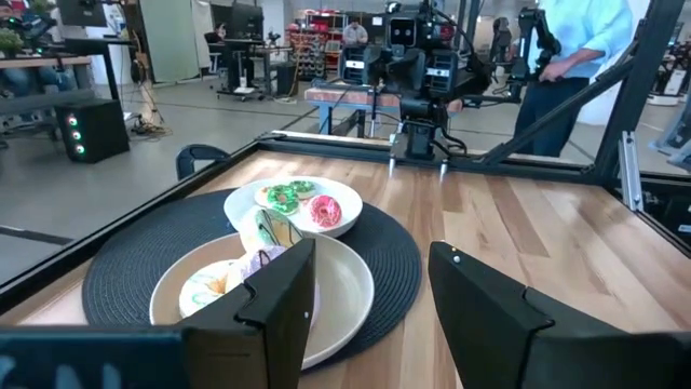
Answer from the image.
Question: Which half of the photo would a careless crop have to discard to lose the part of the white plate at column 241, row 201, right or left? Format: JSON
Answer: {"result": "left"}

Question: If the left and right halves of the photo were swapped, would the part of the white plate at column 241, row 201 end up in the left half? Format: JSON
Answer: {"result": "no"}

